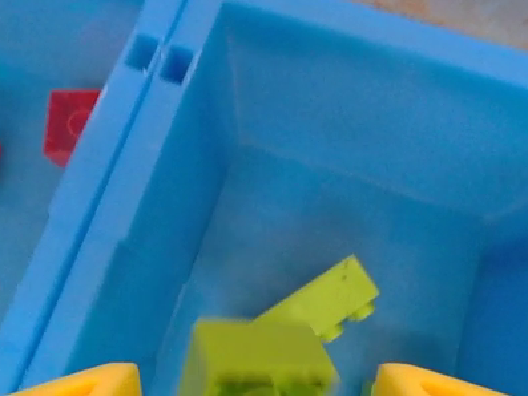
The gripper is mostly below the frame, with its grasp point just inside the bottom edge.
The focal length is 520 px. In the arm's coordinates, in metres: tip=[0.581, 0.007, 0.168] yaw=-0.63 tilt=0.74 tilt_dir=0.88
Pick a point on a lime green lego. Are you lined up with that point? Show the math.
Lime green lego: pixel (343, 294)
Going straight down, the gripper lands at: (245, 367)
Gap right in the picture ≈ 0.039 m
Gap up in the picture ≈ 0.028 m
Picture right, in the arm's axes = (cos(yaw), sin(yaw)) = (cos(-0.63), sin(-0.63)) = (0.808, -0.589)
Picture up, in the arm's axes = (-sin(yaw), cos(yaw)) = (0.589, 0.808)
Move = gap right · picture right + gap up · picture up = 0.039 · (0.808, -0.589) + 0.028 · (0.589, 0.808) = (0.048, 0.000) m
Target = tip + move = (0.581, 0.007) + (0.048, 0.000) = (0.629, 0.007) m
Length of the move = √(0.048² + 0.000²) = 0.048 m
Lined up (within 0.02 m)? 0.048 ≥ 0.02, so no
